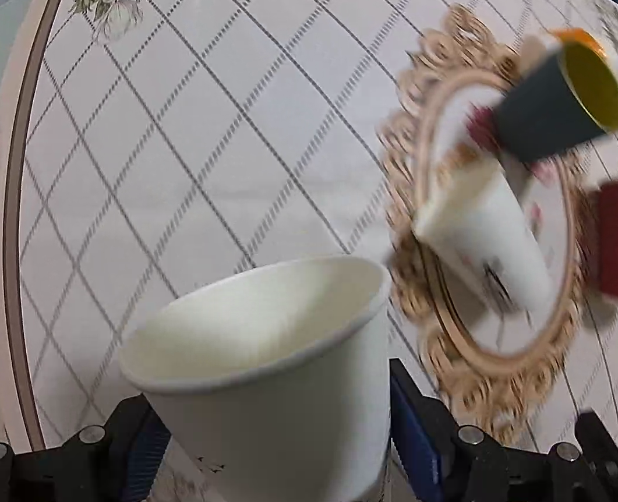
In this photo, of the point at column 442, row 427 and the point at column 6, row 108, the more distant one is the point at column 6, row 108.
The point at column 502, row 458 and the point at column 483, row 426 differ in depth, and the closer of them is the point at column 502, row 458.
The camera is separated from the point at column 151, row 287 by nine inches.
